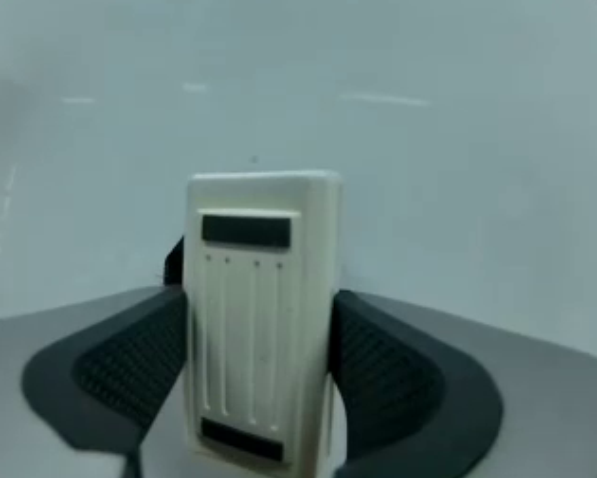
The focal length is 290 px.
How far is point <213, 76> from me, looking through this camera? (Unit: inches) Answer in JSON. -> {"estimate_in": 5}
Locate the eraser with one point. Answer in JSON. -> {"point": [262, 308]}
